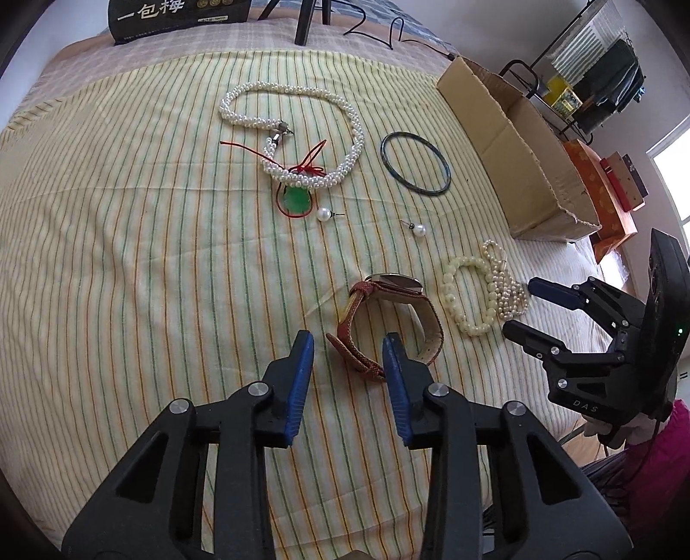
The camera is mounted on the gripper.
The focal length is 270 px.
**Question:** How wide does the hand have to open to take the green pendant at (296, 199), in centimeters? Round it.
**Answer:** 2 cm

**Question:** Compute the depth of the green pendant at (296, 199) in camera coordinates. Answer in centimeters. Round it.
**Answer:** 16 cm

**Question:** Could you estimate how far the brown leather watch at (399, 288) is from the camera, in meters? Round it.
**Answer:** 0.14 m

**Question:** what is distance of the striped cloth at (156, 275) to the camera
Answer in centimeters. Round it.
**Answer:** 12 cm

